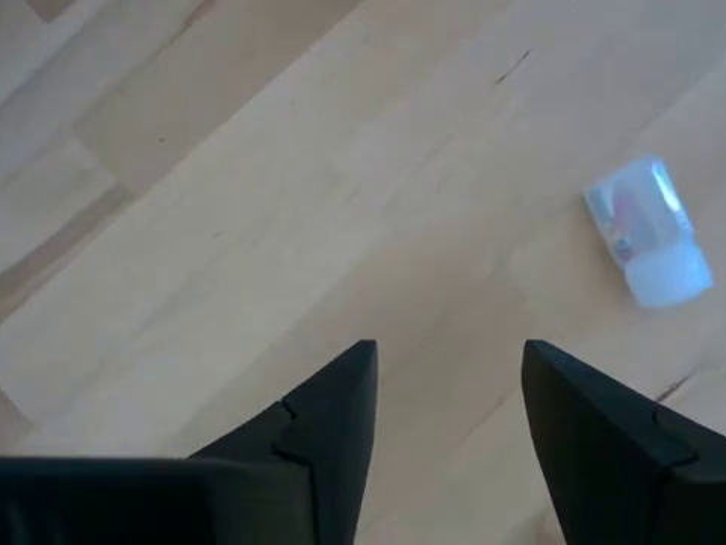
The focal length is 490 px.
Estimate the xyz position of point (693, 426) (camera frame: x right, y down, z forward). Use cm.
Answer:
(4.5, 2.1, 6.4)

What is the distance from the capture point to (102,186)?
0.794 feet

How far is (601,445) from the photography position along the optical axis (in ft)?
0.223

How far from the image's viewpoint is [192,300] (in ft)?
0.781

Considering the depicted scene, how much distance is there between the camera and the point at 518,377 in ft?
0.764

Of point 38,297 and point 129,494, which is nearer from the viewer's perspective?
point 129,494

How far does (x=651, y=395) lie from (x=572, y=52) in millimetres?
175

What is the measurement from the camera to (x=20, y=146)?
0.244 meters

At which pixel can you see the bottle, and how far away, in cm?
(646,235), 23.4 cm

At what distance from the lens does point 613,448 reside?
0.065 meters

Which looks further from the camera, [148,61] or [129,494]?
[148,61]

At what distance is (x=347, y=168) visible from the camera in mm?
240

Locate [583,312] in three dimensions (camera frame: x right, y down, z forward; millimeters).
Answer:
(108, 20, 234)

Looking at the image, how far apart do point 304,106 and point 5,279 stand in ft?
0.542

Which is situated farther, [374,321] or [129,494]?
[374,321]

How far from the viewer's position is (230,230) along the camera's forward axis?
0.785ft

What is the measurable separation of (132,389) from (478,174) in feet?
0.642

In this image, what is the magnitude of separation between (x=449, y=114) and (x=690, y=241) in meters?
0.134
